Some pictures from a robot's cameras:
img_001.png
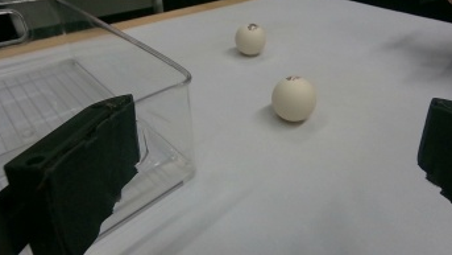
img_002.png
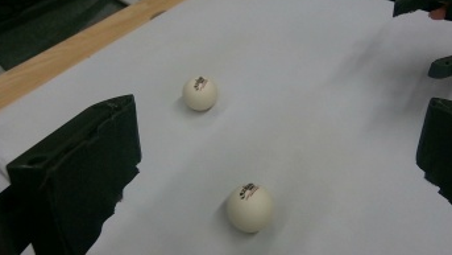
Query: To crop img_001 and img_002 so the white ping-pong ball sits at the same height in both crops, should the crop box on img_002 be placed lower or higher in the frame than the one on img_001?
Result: lower
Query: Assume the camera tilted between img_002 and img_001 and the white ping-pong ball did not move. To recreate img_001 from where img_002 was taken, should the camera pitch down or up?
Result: down
